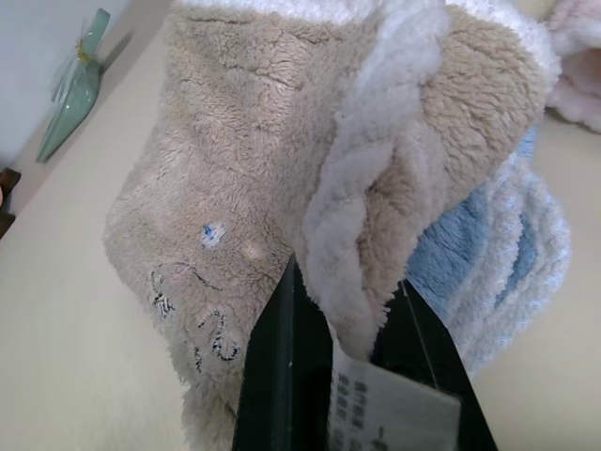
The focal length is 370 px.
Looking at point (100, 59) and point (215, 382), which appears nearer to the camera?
point (215, 382)

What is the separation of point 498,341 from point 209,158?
10.0cm

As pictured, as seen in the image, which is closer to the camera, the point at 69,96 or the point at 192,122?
the point at 192,122

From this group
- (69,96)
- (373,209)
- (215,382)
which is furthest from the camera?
(69,96)

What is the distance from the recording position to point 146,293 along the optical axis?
0.387 feet

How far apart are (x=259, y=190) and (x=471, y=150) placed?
56 millimetres

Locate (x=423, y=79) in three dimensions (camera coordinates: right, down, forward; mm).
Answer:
(22, -25, 62)

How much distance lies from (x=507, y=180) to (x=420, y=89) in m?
0.043

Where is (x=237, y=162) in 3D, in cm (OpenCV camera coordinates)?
(-1.8, -1.9, 11.0)

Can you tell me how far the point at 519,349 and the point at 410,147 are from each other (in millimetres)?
81

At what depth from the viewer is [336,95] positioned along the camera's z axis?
6.4 centimetres

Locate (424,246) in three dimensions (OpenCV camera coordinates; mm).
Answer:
(34, 6, 97)

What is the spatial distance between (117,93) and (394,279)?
0.434m

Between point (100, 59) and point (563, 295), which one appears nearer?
point (563, 295)

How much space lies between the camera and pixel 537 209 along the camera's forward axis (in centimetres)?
9.4

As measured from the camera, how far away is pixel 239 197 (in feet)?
0.359

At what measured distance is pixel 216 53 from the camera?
10.6 cm

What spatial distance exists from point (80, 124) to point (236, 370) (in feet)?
1.555

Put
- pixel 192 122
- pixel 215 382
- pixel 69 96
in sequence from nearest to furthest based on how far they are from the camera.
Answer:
1. pixel 215 382
2. pixel 192 122
3. pixel 69 96

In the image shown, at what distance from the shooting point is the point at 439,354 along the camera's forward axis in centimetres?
6.2

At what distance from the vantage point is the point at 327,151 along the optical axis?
0.225ft

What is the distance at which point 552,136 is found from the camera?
0.121 metres

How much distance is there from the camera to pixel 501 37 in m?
0.068
